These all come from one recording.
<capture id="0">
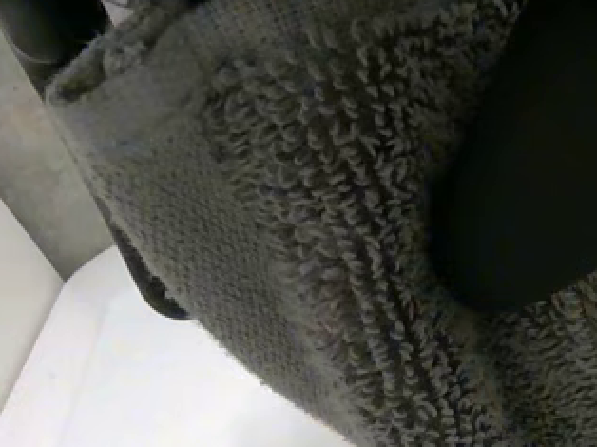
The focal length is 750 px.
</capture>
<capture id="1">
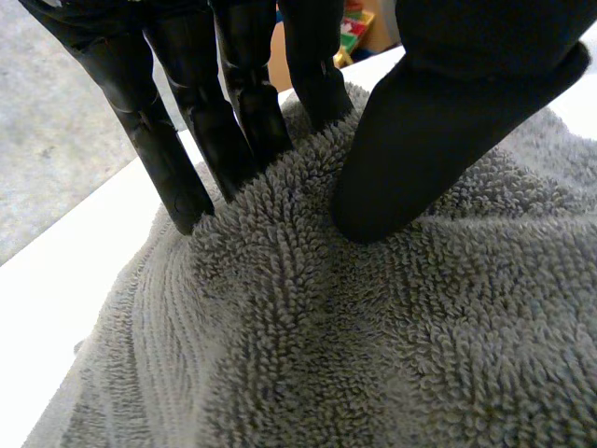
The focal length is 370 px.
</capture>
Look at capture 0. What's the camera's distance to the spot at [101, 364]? 47.6 cm or so.
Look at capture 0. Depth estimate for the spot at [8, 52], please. About 66.0 cm from the camera.
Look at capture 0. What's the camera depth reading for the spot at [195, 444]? Around 33.1 cm.
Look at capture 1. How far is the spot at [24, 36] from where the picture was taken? The spot at [24, 36] sits about 68.1 cm away.
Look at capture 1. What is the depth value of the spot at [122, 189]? Around 63.1 cm.
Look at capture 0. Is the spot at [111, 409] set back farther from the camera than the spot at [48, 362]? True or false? false
